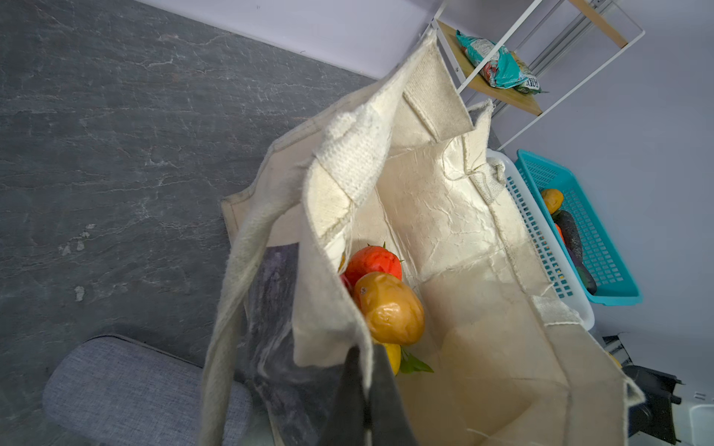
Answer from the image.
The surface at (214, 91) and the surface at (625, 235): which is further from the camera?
the surface at (625, 235)
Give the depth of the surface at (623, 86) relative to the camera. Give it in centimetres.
approximately 63.1 centimeters
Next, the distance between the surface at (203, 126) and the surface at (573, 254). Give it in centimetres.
approximately 85.4 centimeters
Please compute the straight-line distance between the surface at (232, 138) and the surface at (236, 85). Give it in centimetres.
approximately 11.9 centimeters
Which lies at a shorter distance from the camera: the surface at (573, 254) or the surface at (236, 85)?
the surface at (236, 85)
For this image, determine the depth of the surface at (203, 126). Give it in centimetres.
approximately 38.3 centimeters
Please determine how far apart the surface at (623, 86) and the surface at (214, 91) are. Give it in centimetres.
approximately 93.9 centimeters
